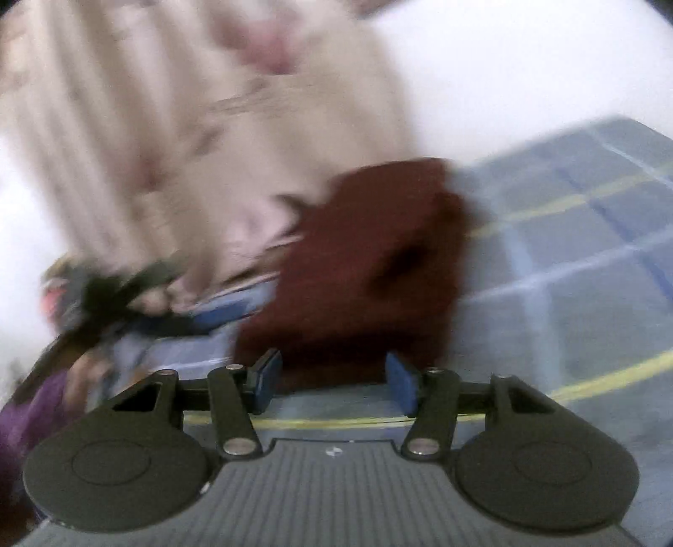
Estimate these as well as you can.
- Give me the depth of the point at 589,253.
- 0.19 m
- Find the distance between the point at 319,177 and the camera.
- 0.56 m
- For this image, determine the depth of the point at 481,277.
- 0.26 m
